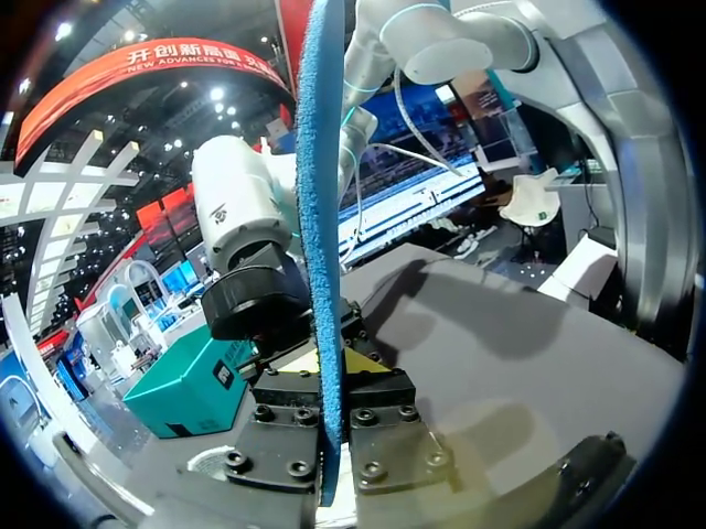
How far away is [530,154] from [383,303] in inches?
82.30

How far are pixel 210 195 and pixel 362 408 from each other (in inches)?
9.42

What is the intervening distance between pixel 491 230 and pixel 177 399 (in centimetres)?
300.3

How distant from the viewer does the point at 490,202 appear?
10.005 ft

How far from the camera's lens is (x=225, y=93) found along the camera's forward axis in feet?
12.277

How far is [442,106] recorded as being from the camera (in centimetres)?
218.4

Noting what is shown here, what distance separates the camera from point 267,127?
5.598 meters

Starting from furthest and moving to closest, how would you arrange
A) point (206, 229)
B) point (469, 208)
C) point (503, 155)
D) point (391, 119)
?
point (503, 155)
point (469, 208)
point (391, 119)
point (206, 229)

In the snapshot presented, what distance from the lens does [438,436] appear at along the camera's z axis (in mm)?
191

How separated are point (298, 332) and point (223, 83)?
5701mm

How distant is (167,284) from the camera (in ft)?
16.009

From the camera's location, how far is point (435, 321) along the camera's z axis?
1.297 feet

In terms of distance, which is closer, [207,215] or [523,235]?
[207,215]

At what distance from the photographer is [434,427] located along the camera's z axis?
20.6 centimetres

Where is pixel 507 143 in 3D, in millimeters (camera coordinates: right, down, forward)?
(3186, -2349, 3290)

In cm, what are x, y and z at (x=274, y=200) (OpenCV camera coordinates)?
(-7.9, -7.1, 24.5)

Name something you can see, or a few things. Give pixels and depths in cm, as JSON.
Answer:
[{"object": "teal box", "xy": [182, 390], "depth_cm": 29.8}]

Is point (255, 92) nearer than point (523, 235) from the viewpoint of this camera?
No
